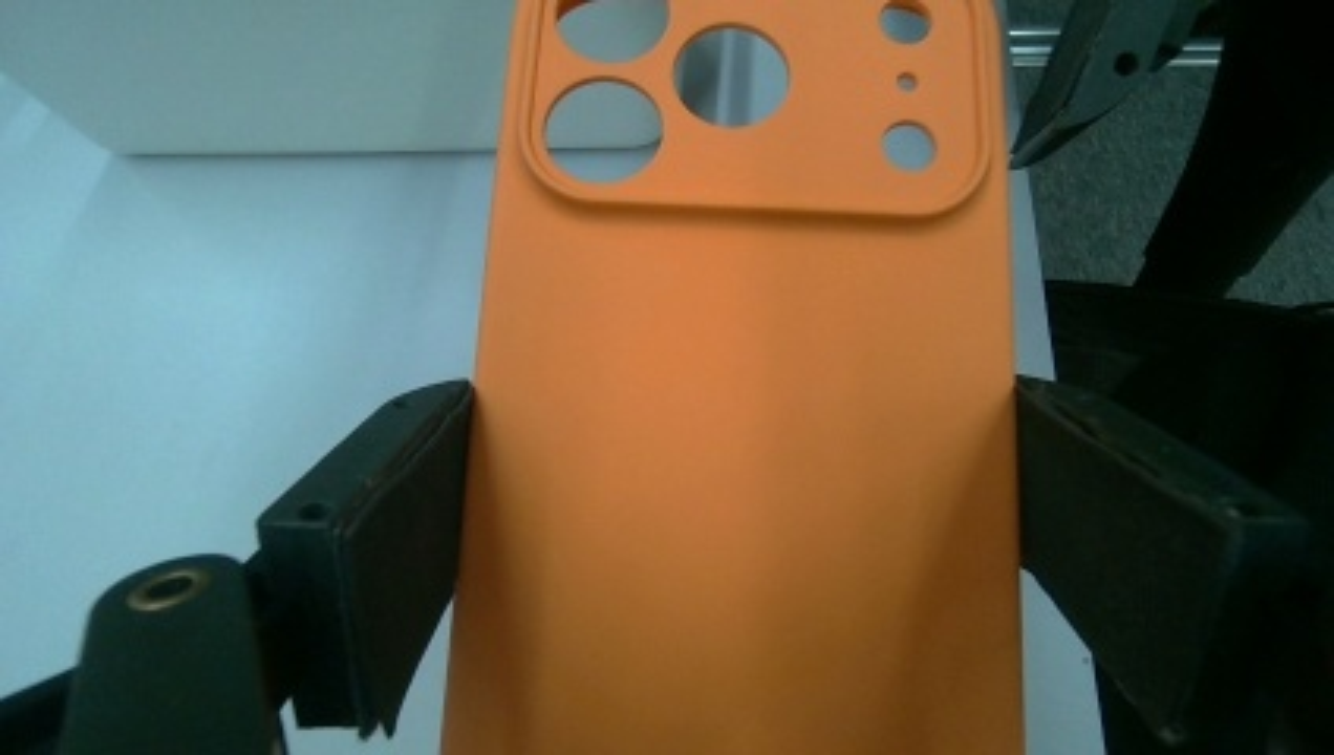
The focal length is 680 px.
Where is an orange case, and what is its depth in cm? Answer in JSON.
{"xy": [737, 577], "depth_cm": 8.0}
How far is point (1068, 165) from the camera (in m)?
1.049
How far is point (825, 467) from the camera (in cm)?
8.3
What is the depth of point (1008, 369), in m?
0.085
